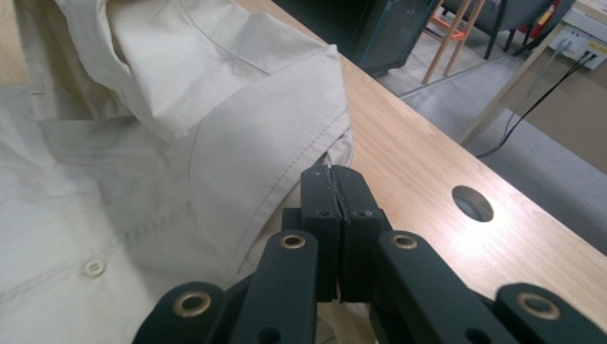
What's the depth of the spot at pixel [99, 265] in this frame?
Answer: I'd estimate 19.3 cm.
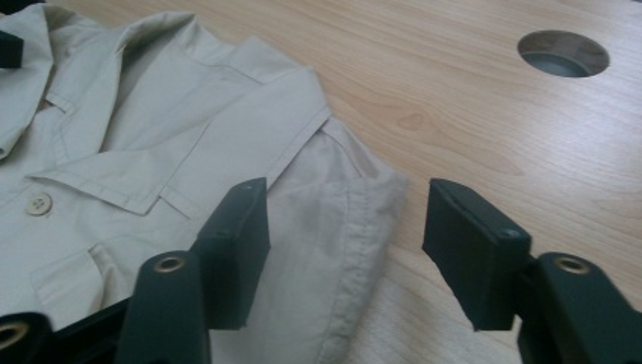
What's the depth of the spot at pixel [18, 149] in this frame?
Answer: I'd estimate 17.9 cm.
